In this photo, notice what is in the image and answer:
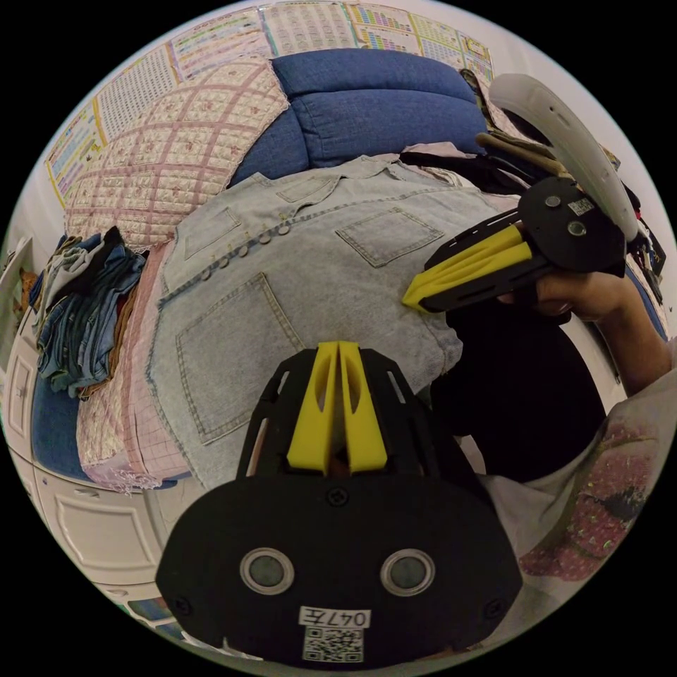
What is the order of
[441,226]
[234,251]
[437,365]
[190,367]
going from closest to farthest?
[437,365], [190,367], [441,226], [234,251]

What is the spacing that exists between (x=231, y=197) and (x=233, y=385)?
801 millimetres

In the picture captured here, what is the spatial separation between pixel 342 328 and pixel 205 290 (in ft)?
1.114

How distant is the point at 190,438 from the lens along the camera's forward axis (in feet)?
0.771

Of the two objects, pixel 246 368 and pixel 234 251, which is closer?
pixel 246 368

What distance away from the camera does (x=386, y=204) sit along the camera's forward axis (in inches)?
16.53

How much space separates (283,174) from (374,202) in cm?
57.6

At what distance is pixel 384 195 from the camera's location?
44.5 cm

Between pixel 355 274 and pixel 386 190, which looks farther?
pixel 386 190

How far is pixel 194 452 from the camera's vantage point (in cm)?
22.4

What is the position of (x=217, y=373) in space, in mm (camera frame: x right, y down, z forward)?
(-193, 44, 274)

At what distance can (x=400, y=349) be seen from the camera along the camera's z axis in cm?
24.6

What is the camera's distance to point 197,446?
228 millimetres

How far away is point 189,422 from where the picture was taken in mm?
247

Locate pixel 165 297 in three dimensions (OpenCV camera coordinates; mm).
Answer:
(-457, -123, 386)

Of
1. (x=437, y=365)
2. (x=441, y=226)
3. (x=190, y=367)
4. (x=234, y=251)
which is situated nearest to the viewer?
(x=437, y=365)

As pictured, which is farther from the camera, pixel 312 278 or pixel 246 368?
pixel 312 278

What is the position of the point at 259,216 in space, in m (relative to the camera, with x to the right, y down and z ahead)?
(-0.245, -0.384, 0.490)

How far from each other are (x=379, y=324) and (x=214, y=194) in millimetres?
889

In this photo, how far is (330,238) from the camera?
377 millimetres

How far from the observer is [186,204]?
21.40 inches

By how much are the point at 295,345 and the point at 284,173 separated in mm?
884

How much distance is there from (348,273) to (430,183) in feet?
1.674
